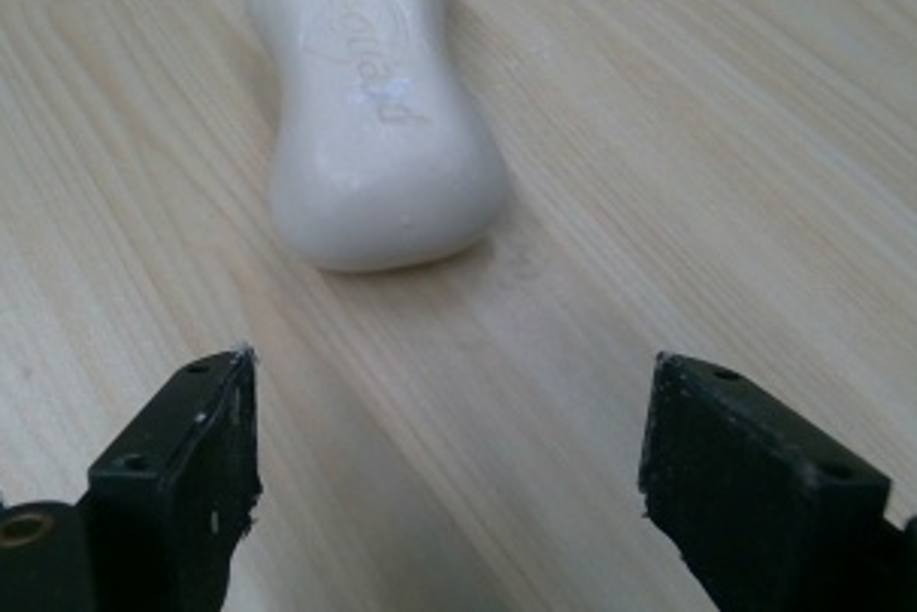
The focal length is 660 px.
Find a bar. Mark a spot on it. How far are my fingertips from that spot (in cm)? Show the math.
Where the fingertips would meet: at (438, 383), depth ≈ 11.2 cm
Bar: at (382, 119), depth ≈ 13.3 cm
Ahead = object depth - fingertip depth = 13.3 - 11.2 = 2.1 cm
Right of the fingertips ≈ -1.0 cm
Down from the fingertips ≈ -5.2 cm
Distance = √(ahead² + right² + down²) = √(2.1² + (-1.0)² + (-5.2)²) = 5.7 cm
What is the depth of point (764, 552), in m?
0.072
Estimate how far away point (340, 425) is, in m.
0.145
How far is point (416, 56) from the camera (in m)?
0.138
